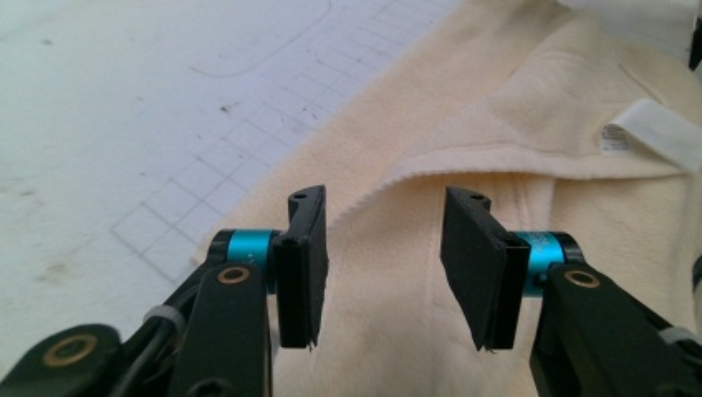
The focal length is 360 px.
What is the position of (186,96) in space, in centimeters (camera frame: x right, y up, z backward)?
(-11.0, 6.8, -23.8)

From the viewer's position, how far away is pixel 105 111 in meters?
0.226

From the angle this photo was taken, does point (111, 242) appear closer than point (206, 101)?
Yes

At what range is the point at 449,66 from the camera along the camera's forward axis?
0.889ft

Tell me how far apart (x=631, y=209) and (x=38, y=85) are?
14.73 inches

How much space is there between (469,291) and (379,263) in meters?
0.092

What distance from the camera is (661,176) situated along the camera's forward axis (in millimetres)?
209

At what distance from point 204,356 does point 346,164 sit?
169 mm

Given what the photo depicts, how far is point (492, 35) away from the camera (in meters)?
0.295

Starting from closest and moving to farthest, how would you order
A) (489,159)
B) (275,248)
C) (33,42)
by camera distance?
1. (275,248)
2. (489,159)
3. (33,42)

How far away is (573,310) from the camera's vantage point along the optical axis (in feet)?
0.199

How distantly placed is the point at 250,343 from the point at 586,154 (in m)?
0.234

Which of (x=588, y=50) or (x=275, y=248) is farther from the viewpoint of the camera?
(x=588, y=50)

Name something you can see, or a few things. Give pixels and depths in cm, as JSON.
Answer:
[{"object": "towel", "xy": [497, 124], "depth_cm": 21.5}]

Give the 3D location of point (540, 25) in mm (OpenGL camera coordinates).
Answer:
(161, 148, -304)

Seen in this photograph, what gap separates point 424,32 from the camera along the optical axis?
0.298m

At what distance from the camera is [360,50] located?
0.280 metres

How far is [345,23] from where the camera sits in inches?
11.80
